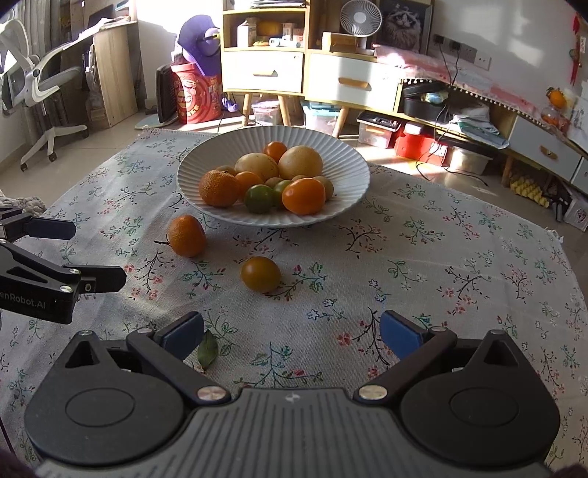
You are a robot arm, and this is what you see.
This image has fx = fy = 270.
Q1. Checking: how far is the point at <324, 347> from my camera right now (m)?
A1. It's 0.18 m away.

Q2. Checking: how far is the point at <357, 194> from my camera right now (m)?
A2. It's 0.25 m away.

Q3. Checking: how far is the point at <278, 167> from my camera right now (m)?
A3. It's 0.29 m away.

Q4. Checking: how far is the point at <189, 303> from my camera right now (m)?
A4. It's 0.21 m away.

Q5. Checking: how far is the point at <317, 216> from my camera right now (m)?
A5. It's 0.23 m away.

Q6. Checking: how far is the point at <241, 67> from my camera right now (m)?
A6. It's 0.98 m away.

